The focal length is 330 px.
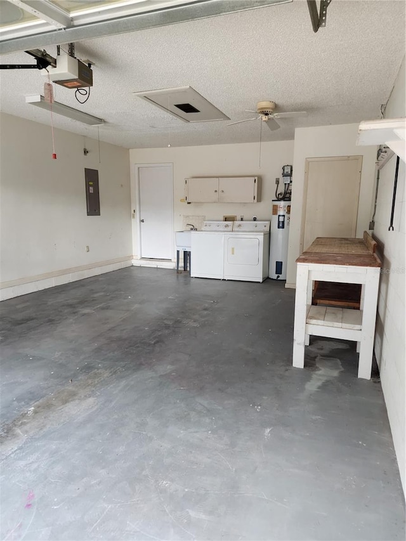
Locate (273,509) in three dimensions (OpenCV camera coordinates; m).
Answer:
(0.31, 1.05, 1.43)

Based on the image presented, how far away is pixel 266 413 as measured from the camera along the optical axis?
210 cm

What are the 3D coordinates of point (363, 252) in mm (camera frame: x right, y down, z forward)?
(1468, -168, 2980)

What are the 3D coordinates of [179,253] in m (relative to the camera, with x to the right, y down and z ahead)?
(-0.50, -0.36, 6.80)

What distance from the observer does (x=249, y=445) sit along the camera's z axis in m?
1.82

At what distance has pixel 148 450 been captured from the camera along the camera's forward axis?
1.78m

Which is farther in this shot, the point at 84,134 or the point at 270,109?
the point at 84,134

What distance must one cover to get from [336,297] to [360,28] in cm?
219

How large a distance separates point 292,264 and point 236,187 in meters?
1.87

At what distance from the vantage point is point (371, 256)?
2.71 metres

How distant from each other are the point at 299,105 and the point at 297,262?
2416 millimetres

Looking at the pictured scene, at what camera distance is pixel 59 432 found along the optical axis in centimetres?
194

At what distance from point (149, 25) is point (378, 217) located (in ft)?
10.4

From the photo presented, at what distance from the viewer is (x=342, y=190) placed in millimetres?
4945

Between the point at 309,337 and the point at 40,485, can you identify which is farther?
the point at 309,337

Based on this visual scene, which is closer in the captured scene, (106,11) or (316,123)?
(106,11)

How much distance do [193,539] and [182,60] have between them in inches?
125

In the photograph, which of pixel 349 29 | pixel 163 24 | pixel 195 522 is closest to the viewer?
pixel 195 522

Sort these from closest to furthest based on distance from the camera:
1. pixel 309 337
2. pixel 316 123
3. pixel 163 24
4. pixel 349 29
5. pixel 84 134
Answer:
pixel 163 24
pixel 349 29
pixel 309 337
pixel 316 123
pixel 84 134

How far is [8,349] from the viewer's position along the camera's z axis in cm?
306

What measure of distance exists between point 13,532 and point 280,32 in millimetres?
3177

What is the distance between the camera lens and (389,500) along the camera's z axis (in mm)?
1472

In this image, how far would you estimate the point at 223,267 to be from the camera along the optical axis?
602 centimetres
